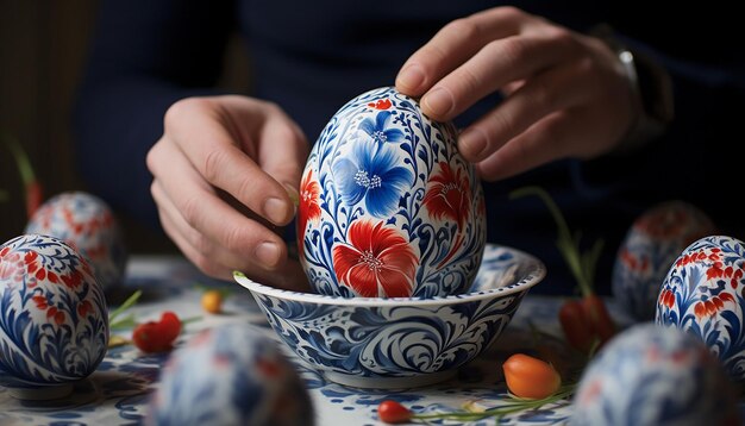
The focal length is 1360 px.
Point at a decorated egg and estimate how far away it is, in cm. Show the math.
Pixel: (389, 204)
Opposite edges: (368, 92), (406, 296)
Size in pixels = √((406 − 368)² + (296 − 92)²) = 208 px
Actual size ≈ 8.0 cm
Depth = focal length × actual size ÷ size in pixels = 1360 × 8.0 ÷ 208 = 52.3 cm
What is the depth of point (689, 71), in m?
0.729
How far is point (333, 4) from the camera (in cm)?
75.8
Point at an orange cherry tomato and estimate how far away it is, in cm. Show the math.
Pixel: (531, 377)
Opposite edges: (502, 367), (558, 387)
Size in pixels = √((558 − 502)² + (387 − 367)²) = 59 px
Actual size ≈ 2.2 cm
Depth = focal length × actual size ÷ size in pixels = 1360 × 2.2 ÷ 59 = 50.7 cm
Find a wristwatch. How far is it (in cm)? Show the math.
Pixel: (643, 91)
Opposite edges: (608, 25), (656, 137)
Size in pixels = √((656 − 608)² + (137 − 25)²) = 122 px
Actual size ≈ 6.1 cm
Depth = focal length × actual size ÷ size in pixels = 1360 × 6.1 ÷ 122 = 68.0 cm
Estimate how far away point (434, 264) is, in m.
0.526
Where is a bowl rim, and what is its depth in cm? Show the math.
Pixel: (395, 302)
Opposite edges: (238, 283), (540, 281)
Size in pixels = √((540 − 238)² + (283 − 281)²) = 302 px
Actual size ≈ 11.9 cm
Depth = focal length × actual size ÷ size in pixels = 1360 × 11.9 ÷ 302 = 53.6 cm
